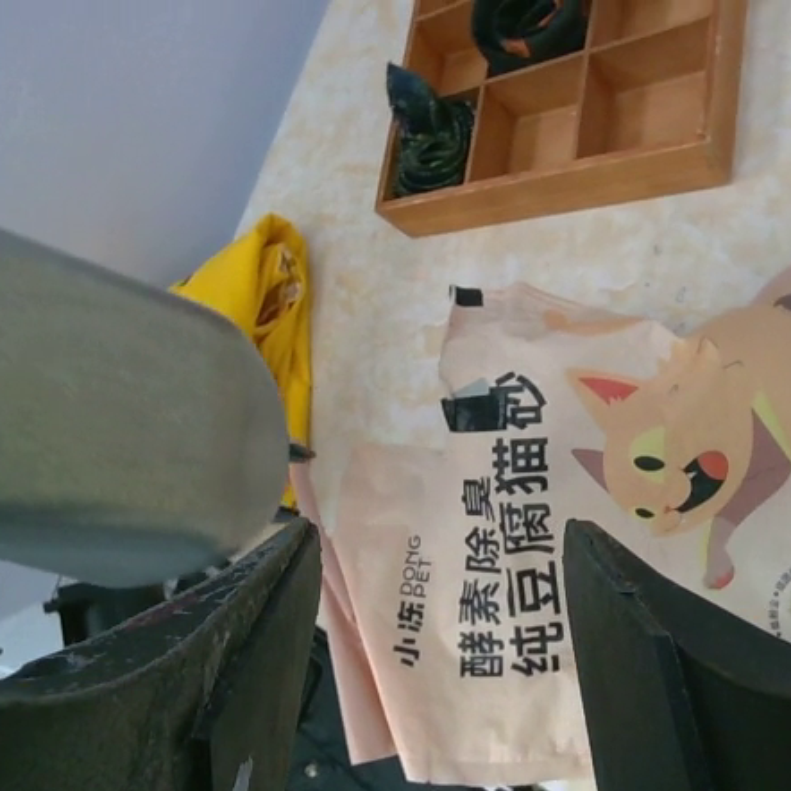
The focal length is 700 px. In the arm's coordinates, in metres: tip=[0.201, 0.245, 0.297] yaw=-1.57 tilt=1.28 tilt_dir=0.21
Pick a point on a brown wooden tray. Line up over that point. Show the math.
Brown wooden tray: at (625, 120)
Where the gripper would land: (753, 623)
Offset right in the image ≈ -0.037 m
Offset up in the image ≈ 0.341 m
Image right, in the arm's axes = (cos(yaw), sin(yaw)) = (cos(-1.57), sin(-1.57)) = (0.001, -1.000)
Image up, in the arm's axes = (-sin(yaw), cos(yaw)) = (1.000, 0.001)
Move = offset right × image right + offset up × image up = -0.037 × (0.001, -1.000) + 0.341 × (1.000, 0.001) = (0.341, 0.037) m
New position = tip + move = (0.201, 0.245) + (0.341, 0.037) = (0.542, 0.282) m
Distance to move = √(0.341² + 0.037²) = 0.343 m
Already lined up (within 0.02 m)? 0.343 ≥ 0.02, so no
